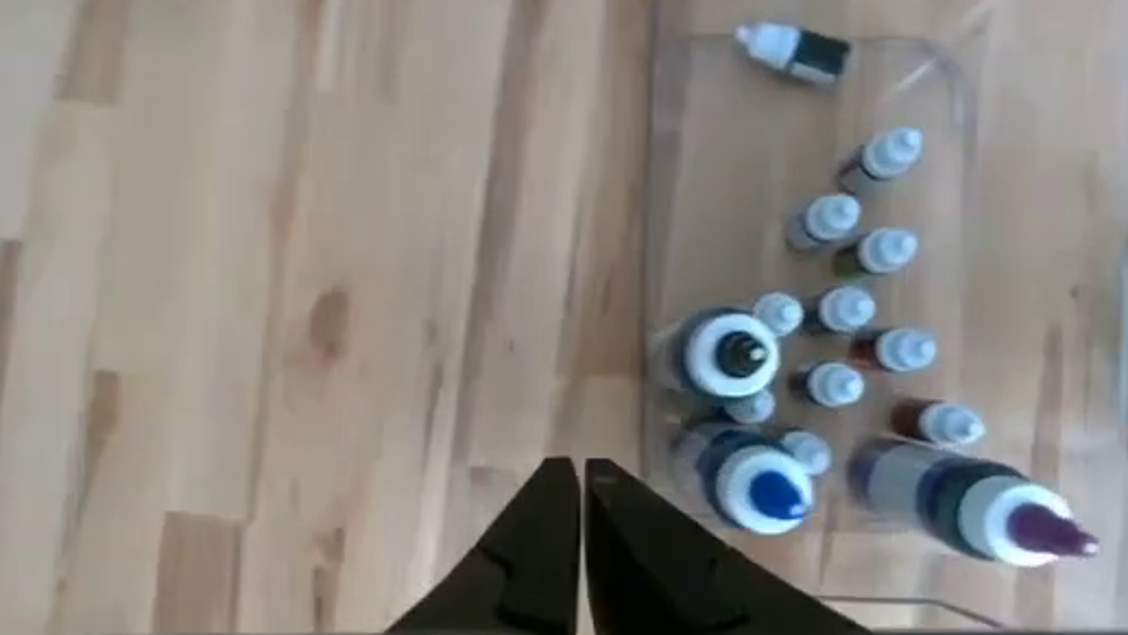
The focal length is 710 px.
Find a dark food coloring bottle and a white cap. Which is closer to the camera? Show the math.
Dark food coloring bottle: at (1002, 518), depth ~ 22.4 cm
White cap: at (847, 304), depth ~ 28.4 cm
Compare the depths: 22.4 < 28.4
Answer: dark food coloring bottle
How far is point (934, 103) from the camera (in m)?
0.326
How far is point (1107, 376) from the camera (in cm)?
32.1
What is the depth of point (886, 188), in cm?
32.6
